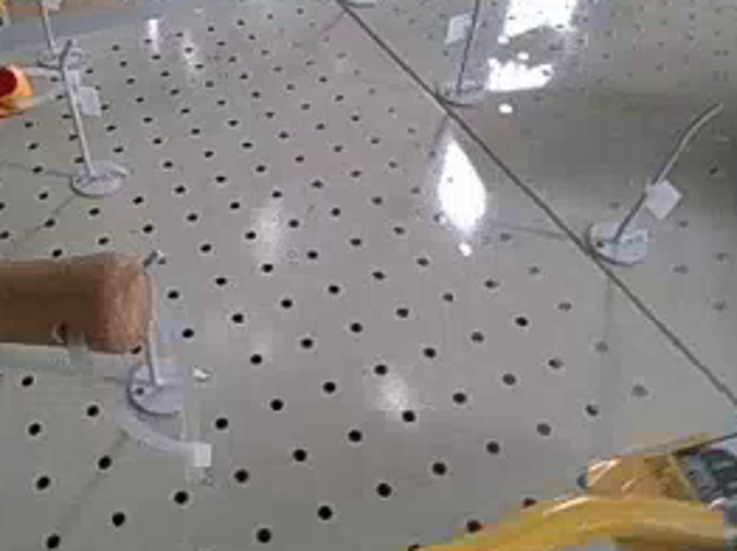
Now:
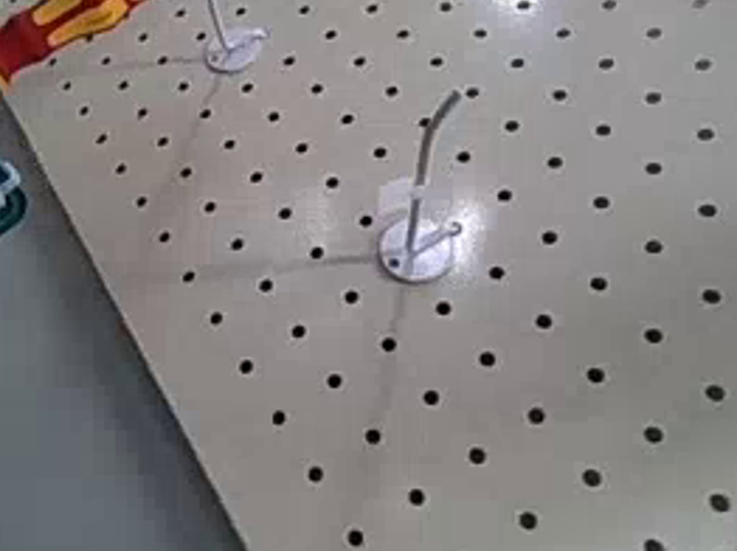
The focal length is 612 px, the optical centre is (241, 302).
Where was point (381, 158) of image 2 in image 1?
[172, 299]
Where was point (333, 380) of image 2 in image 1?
[42, 482]
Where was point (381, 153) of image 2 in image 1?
[174, 295]
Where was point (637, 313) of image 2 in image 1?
[319, 489]
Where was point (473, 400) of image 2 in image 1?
[153, 532]
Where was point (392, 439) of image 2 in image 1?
[67, 550]
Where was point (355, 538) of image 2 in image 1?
out of view
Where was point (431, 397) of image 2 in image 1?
[120, 520]
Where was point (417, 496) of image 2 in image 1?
out of view
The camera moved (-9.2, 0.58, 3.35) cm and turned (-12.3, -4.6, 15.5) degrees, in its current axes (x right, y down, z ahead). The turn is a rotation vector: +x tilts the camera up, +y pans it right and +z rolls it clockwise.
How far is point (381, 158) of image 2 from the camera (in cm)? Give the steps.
Match in image 1: (172, 299)
Lens distortion: small
With the camera's turn undone = (172, 299) rotated by (12.3, 4.6, -15.5) degrees = (204, 180)
Shift in x = 204 − 381 = -177 px
Pixels from centre = 204 − 241 = -37 px
Depth = (focal length × move right − pixels from centre × move ahead) ÷ shift = (612 × (-9.2) − (-37) × 3.35) ÷ (-177) = (-5630.4 − (-123.95)) ÷ (-177) = -5506.45 ÷ (-177) = 31.1 cm
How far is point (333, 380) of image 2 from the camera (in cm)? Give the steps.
Match in image 1: (42, 482)
Lens distortion: small
With the camera's turn undone = (42, 482) rotated by (12.3, 4.6, -15.5) degrees = (137, 382)
Shift in x = 137 − 333 = -196 px
Pixels from centre = 137 − 241 = -104 px
Depth = (focal length × move right − pixels from centre × move ahead) ÷ shift = (612 × (-9.2) − (-104) × 3.35) ÷ (-196) = (-5630.4 − (-348.4)) ÷ (-196) = -5282 ÷ (-196) = 26.9 cm
